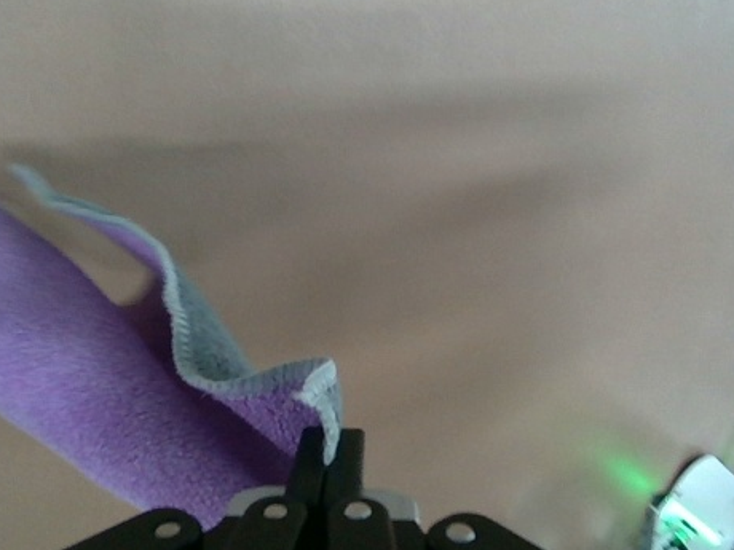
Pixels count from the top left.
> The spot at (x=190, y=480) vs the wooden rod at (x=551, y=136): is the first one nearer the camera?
I don't see any wooden rod in this image.
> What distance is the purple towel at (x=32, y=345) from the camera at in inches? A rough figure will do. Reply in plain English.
9 in, roughly.
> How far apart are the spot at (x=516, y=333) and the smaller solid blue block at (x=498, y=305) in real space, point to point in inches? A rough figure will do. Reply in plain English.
I'd need a view that shows the smaller solid blue block, and this one doesn't.
